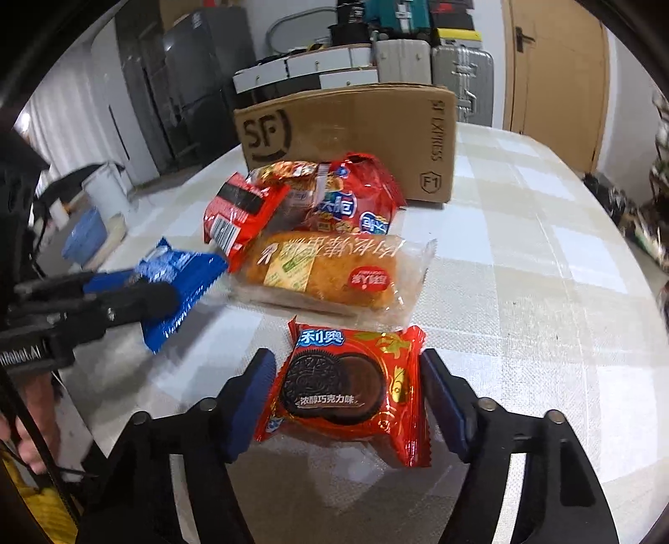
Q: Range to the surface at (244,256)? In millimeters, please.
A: 151 mm
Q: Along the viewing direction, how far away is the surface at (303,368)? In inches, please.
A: 3.6 in
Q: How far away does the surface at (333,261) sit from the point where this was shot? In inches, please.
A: 5.0 in
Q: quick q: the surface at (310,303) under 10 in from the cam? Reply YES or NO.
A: YES
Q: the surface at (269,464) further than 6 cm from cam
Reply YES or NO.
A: YES
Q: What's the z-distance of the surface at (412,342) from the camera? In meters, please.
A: 0.099 m
